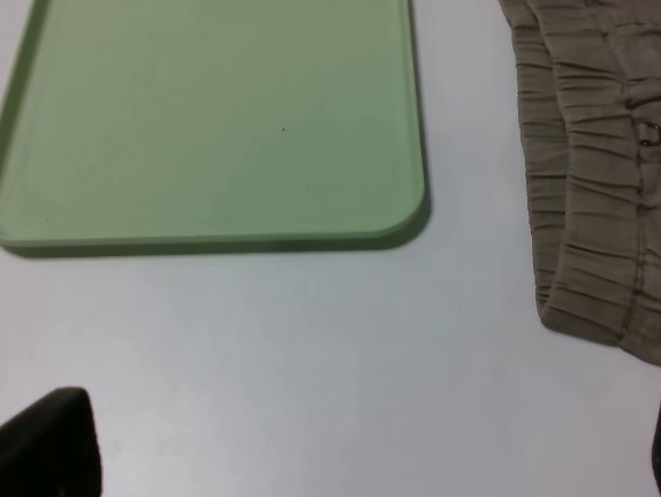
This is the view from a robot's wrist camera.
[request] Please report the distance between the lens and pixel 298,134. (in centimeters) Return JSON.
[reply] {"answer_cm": 43.2}
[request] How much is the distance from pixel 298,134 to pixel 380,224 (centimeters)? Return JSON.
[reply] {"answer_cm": 8.2}
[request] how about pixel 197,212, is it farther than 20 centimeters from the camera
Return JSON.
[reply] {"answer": true}
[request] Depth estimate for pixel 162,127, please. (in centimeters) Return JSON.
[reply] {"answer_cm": 43.7}
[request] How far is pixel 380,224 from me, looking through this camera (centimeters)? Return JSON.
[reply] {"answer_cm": 39.7}
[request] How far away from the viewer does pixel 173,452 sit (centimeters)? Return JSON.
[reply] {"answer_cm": 34.0}
